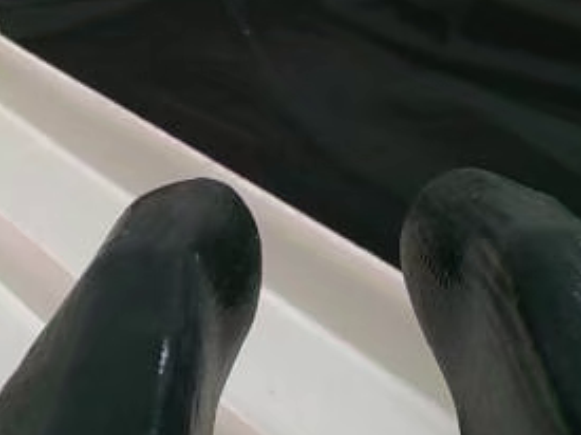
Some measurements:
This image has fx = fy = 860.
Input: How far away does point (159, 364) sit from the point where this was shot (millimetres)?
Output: ~63 millimeters.
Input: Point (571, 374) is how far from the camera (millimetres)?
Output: ~63 millimeters.
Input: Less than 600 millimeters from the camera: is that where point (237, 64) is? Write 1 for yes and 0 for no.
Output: 1
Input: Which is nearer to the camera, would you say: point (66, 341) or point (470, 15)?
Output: Point (66, 341).
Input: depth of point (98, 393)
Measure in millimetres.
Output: ~61 millimeters.
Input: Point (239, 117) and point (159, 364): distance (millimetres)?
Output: ~227 millimeters.
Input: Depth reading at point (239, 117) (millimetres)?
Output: ~285 millimeters.
